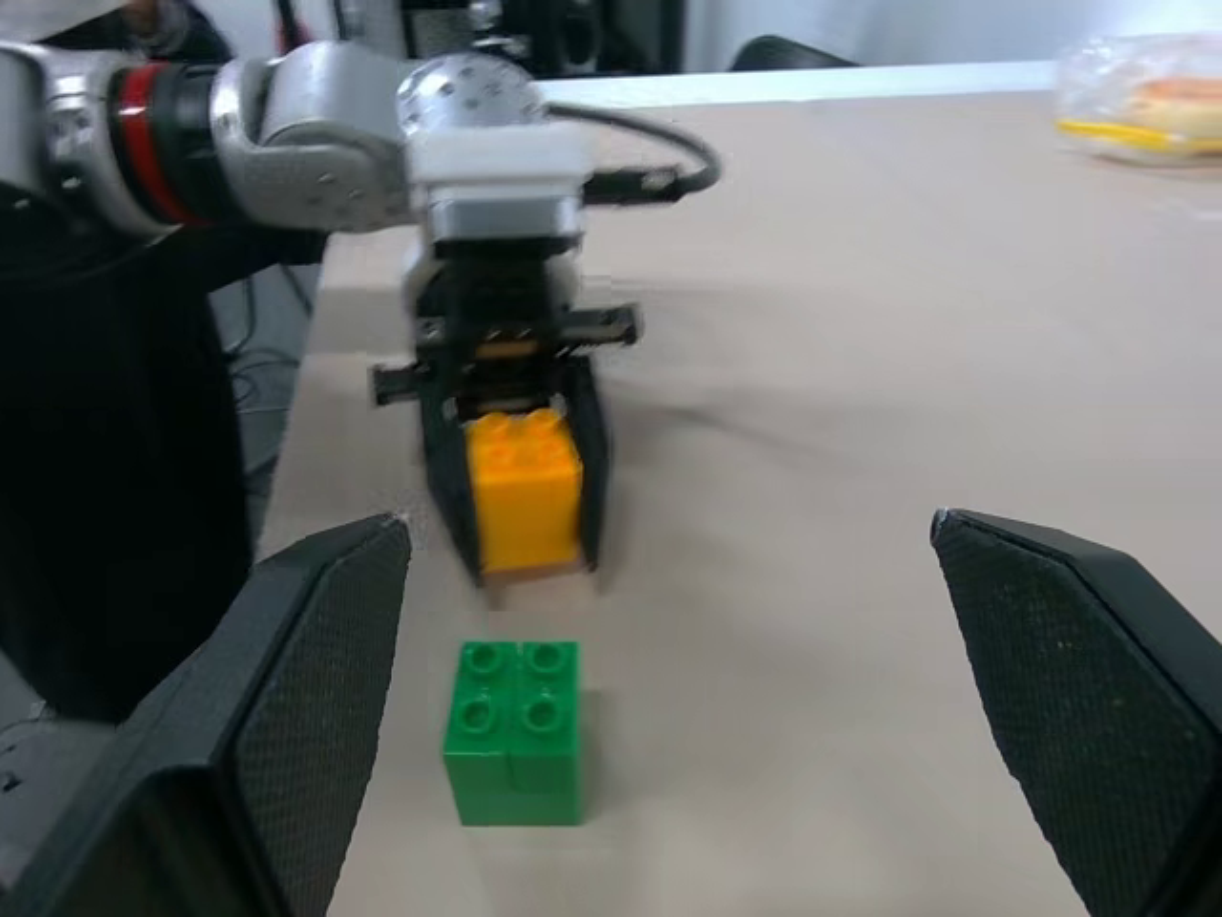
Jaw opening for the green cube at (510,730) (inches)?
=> 1.2 inches.
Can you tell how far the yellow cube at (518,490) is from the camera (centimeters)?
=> 22.7 centimeters.
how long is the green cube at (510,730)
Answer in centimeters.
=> 4.4 centimeters.
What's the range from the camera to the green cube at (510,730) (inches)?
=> 6.6 inches.
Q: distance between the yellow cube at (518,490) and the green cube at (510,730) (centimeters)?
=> 7.8 centimeters.
